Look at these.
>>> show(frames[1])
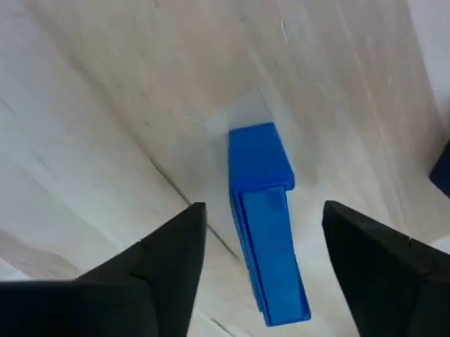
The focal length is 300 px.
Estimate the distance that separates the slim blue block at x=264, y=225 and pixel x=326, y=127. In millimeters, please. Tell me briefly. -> Best guess: 50 millimetres.
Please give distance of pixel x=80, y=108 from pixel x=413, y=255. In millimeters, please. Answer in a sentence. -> It comes to 110 millimetres.
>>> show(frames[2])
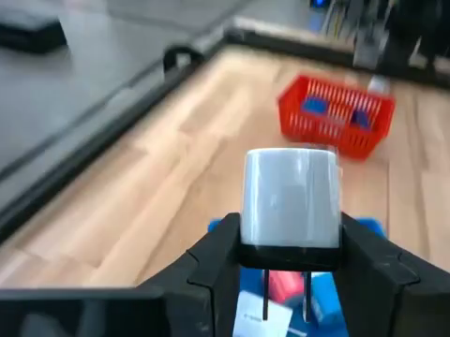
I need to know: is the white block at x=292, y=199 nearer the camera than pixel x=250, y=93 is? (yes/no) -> yes
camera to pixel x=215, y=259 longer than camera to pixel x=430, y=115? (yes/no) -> no
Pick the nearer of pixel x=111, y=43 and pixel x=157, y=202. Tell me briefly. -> Going with pixel x=157, y=202.
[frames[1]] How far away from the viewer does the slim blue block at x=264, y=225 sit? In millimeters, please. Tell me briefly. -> 83 millimetres from the camera.
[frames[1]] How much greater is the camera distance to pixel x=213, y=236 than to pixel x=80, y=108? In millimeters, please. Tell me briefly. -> Just about 33 millimetres.
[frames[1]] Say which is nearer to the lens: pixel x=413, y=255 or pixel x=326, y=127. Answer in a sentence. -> The closer one is pixel x=413, y=255.
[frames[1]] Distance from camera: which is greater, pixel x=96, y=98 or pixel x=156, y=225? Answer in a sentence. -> Pixel x=156, y=225 is deeper.
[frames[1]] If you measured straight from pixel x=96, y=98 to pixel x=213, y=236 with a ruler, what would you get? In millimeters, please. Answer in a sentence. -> I'd say 77 millimetres.
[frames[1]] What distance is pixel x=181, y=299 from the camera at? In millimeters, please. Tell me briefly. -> 78 millimetres, roughly.
